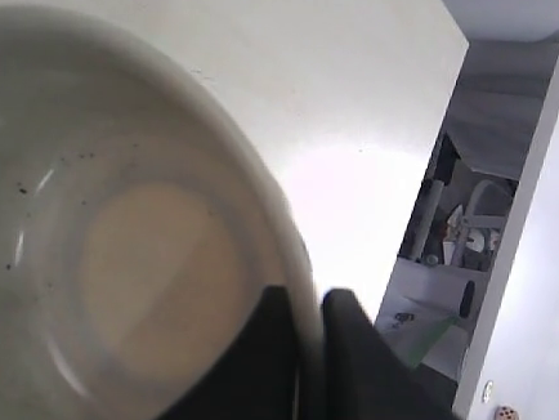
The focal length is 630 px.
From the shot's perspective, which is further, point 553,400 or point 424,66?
point 553,400

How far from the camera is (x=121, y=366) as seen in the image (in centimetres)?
17.5

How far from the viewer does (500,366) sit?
3.238 feet

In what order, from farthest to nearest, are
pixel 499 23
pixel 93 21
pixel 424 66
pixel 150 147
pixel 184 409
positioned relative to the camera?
pixel 499 23
pixel 424 66
pixel 93 21
pixel 150 147
pixel 184 409

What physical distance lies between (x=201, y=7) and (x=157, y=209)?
0.645 ft

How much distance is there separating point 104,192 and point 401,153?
419 millimetres

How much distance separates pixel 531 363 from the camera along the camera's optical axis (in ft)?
3.781

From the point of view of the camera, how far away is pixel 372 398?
0.079 meters

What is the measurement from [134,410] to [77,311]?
30mm

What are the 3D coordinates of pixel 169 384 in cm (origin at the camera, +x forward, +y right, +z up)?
(17.2, -2.9, -4.6)

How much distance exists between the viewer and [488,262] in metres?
1.039

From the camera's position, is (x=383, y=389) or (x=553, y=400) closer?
(x=383, y=389)

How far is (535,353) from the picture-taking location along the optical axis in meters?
1.152

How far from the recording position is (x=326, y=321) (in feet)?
0.337

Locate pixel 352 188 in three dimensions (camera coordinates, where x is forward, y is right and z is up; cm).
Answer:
(50.8, 5.8, 1.7)

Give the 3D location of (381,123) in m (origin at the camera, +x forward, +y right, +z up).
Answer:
(0.519, 0.084, 0.072)

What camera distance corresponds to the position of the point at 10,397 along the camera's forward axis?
0.545 ft

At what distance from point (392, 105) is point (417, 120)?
53mm

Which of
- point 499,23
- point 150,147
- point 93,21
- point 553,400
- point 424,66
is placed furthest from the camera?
point 553,400

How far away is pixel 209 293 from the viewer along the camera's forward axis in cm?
17.1

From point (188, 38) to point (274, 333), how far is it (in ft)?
0.873

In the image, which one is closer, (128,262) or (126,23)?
(128,262)

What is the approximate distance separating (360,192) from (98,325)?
0.363 metres
